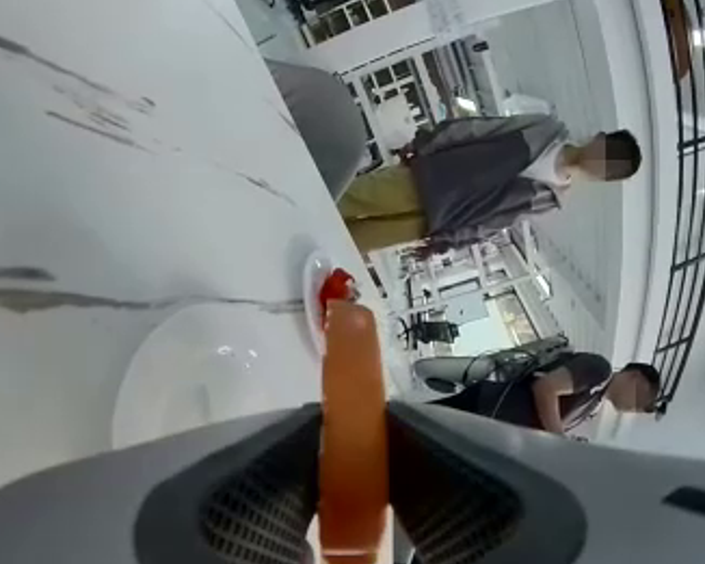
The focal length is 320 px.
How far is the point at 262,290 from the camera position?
262 mm

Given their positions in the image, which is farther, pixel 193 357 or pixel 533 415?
pixel 533 415

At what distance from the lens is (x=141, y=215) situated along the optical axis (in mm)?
161

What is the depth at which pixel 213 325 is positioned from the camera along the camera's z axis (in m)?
0.197

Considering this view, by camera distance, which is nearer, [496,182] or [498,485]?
[498,485]

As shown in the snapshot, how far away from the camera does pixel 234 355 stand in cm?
21.0

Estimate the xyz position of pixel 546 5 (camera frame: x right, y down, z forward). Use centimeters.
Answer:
(169.1, -231.6, 195.8)

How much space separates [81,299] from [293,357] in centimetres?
18.0

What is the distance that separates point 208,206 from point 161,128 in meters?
0.064

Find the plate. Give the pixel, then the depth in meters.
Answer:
(206, 383), 0.181 meters

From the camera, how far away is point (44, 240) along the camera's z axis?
0.353ft

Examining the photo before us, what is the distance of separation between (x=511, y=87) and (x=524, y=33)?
87.1 centimetres

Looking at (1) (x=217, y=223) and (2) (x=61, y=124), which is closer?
(2) (x=61, y=124)

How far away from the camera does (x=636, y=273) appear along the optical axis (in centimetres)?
222.2

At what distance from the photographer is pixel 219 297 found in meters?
0.211

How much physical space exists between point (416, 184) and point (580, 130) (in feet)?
7.960

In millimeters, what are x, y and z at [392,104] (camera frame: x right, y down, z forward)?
(264, -1143, 1910)

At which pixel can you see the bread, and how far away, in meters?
[351,422], 0.099 meters

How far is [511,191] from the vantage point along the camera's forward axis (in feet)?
3.812
